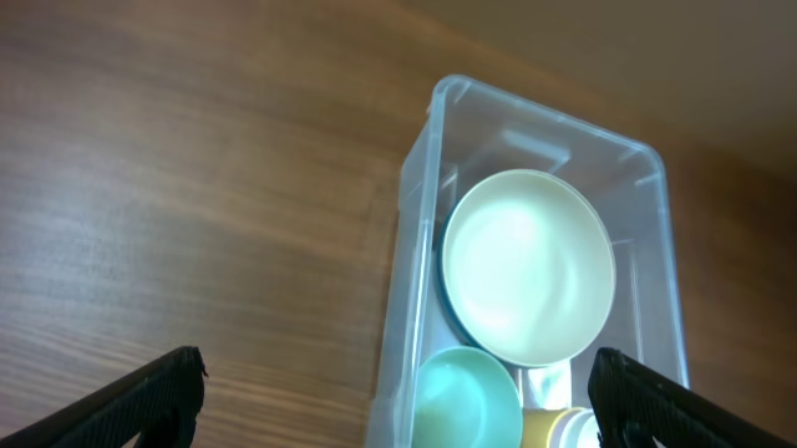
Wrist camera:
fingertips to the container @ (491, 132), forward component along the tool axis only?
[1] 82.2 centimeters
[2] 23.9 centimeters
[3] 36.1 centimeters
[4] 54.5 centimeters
3
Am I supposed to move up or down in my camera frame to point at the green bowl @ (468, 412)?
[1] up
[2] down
2
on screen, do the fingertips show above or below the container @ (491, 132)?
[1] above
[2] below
2
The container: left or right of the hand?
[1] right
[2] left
1
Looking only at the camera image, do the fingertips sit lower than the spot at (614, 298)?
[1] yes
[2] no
1
